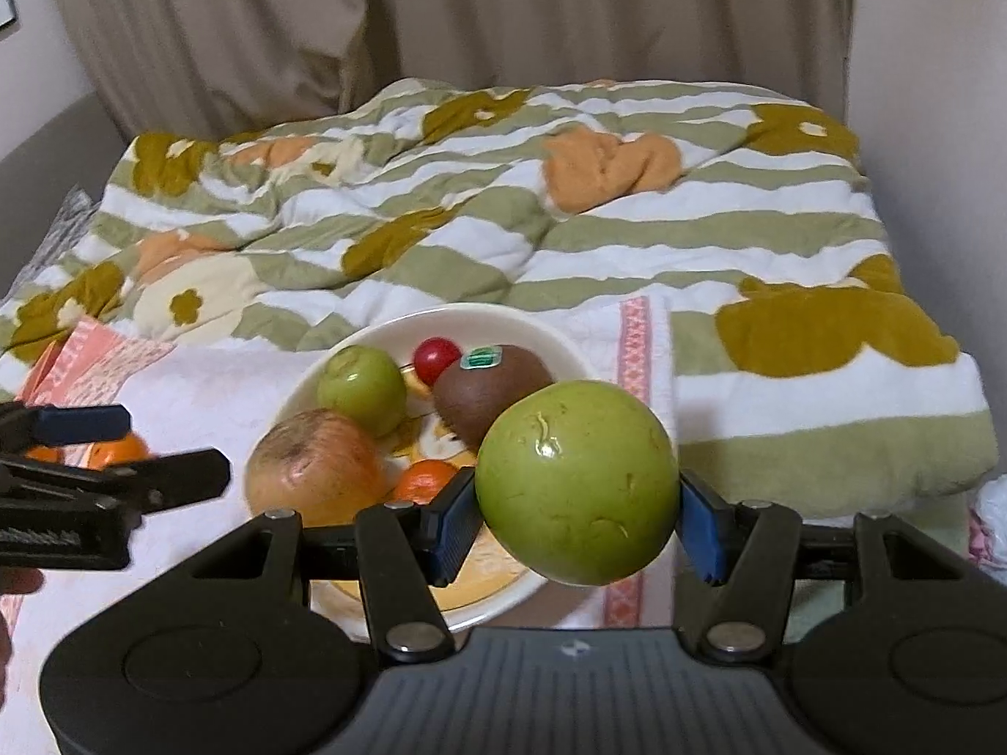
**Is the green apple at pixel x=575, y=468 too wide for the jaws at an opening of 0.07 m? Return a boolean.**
false

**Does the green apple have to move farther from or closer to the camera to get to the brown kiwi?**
farther

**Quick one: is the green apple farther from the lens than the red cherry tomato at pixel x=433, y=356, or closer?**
closer

